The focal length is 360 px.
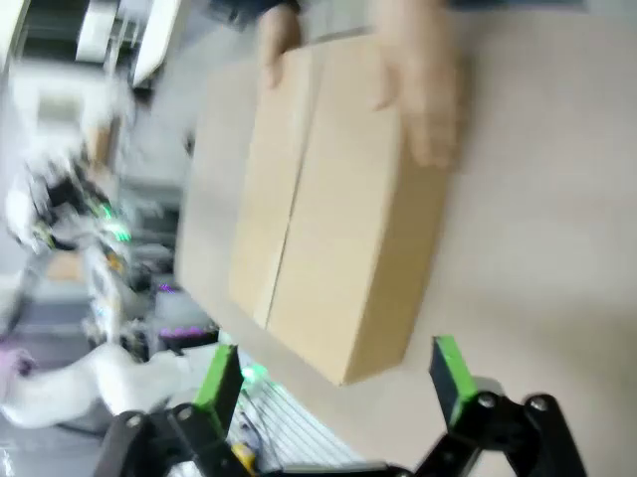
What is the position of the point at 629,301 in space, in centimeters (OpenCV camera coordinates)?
(27.2, 4.7, 22.9)

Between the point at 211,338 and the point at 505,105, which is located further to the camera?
the point at 211,338

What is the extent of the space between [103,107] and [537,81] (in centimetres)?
545.1

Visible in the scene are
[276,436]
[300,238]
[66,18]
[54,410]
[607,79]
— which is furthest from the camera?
[66,18]

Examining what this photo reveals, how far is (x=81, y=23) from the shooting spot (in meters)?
3.582

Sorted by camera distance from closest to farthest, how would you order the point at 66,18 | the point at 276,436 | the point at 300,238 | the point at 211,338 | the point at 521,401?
the point at 521,401, the point at 300,238, the point at 276,436, the point at 211,338, the point at 66,18

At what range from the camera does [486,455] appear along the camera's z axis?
31.7 centimetres

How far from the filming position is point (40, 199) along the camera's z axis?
482 millimetres

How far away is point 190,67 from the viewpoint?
3.099 meters

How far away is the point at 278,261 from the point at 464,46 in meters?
0.335

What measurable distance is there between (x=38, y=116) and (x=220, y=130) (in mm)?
4914

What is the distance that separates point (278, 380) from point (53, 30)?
564.6 centimetres

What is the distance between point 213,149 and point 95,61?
4.939 m

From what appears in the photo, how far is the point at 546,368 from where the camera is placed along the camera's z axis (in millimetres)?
284

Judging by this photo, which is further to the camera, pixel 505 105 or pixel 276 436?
pixel 276 436

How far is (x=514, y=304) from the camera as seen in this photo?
31.4 centimetres

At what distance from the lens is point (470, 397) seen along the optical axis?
96 mm

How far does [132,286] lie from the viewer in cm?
203.8

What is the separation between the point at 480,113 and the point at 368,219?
0.170 m

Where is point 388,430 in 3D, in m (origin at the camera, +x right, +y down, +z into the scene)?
(0.089, 0.236, 0.417)

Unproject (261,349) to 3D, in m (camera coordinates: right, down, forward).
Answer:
(-0.105, 0.183, 0.627)

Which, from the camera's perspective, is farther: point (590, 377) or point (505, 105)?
point (505, 105)

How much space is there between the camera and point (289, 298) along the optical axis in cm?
39.7
